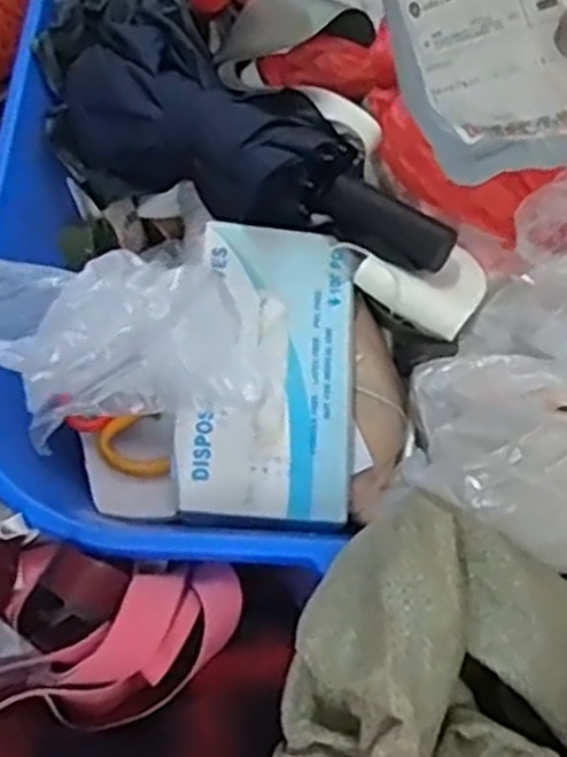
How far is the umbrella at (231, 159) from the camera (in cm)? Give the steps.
Opposite edges: (60, 113), (455, 234)
Actual size ≈ 29.5 cm
Apparent size = √((455 − 60)² + (234 − 113)²) = 413 px
Focal length ≈ 880 px
Depth = focal length × actual size ÷ apparent size = 880 × 29.5 ÷ 413 = 62.9 cm
